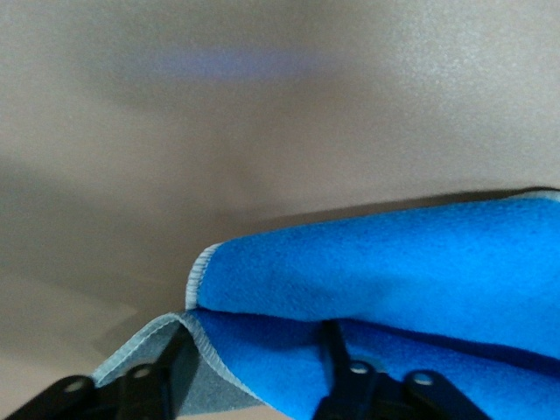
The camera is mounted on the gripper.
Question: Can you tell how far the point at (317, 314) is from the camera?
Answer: About 129 mm.

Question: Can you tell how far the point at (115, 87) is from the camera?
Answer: About 114 mm.

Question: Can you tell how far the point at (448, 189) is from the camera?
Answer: About 119 mm.

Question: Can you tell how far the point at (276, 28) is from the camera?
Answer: About 101 mm.

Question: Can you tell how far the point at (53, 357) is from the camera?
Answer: About 183 mm.

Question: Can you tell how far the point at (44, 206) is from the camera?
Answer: About 139 mm.

